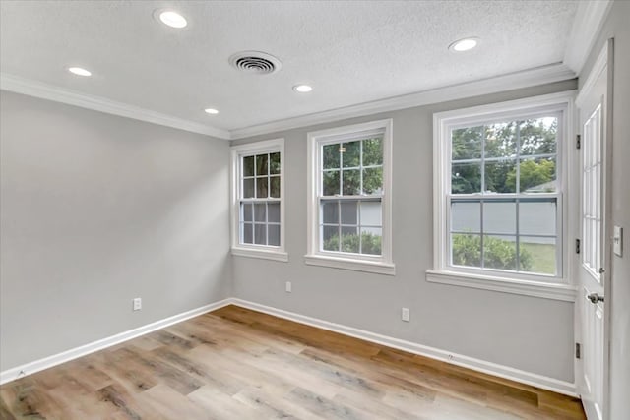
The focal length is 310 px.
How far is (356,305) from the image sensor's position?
3.27 metres

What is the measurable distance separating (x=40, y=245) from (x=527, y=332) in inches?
162

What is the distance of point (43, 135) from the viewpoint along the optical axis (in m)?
2.67

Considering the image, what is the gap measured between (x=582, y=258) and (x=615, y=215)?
96 cm

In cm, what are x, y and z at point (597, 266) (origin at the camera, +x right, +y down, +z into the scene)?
(164, 33, 179)

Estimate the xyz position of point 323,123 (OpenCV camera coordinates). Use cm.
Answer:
(10, -99, 350)

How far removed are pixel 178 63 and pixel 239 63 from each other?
1.45ft

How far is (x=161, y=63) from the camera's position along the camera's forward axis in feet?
7.25

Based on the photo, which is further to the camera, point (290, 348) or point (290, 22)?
point (290, 348)

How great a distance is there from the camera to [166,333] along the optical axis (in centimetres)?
337

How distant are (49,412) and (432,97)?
3.80 meters

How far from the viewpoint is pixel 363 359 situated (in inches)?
110

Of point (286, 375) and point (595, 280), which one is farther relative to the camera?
point (286, 375)

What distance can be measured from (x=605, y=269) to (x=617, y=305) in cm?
22

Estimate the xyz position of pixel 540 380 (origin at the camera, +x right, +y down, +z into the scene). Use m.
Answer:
(1.74, 1.31, 2.36)

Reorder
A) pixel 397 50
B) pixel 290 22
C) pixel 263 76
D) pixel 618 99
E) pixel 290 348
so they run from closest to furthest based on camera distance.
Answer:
pixel 618 99, pixel 290 22, pixel 397 50, pixel 263 76, pixel 290 348

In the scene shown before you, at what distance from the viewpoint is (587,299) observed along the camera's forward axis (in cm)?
200

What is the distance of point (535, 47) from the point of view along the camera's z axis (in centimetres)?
199

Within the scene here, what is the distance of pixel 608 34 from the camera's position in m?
1.49

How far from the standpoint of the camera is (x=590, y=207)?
1962 millimetres

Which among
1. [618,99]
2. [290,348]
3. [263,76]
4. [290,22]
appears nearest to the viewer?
[618,99]

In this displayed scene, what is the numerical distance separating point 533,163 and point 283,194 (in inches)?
101

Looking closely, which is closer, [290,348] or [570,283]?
[570,283]
